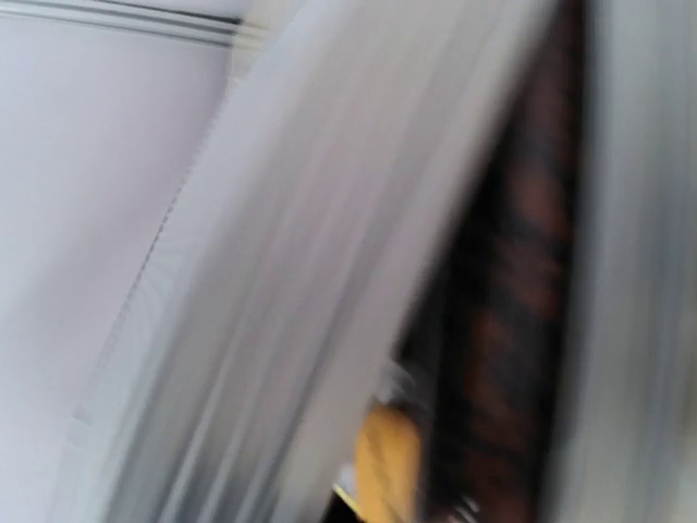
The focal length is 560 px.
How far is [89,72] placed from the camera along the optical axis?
70.7cm

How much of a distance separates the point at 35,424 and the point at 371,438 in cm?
68.6

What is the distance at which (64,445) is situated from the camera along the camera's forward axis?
0.698 metres

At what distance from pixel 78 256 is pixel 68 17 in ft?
1.086

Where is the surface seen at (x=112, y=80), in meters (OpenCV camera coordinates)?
(-0.320, -0.253, 0.718)

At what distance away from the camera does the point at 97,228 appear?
0.715m

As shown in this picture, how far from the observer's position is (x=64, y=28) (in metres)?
0.693

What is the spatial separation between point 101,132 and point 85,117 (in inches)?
1.23

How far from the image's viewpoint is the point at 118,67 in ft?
2.365

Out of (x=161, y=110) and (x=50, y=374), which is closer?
(x=50, y=374)

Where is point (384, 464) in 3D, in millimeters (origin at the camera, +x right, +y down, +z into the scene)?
(13, 62, 165)

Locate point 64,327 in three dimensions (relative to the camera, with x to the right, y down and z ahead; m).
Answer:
(-0.376, 0.088, 0.701)

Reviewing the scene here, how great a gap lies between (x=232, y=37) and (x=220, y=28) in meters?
0.021

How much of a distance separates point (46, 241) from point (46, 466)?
311mm

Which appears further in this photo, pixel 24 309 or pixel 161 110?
pixel 161 110

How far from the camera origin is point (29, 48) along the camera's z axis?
0.675m

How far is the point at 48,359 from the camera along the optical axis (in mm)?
693

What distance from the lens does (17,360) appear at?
2.224ft

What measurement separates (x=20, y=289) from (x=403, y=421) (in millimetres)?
689

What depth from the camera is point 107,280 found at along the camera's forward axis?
2.367ft
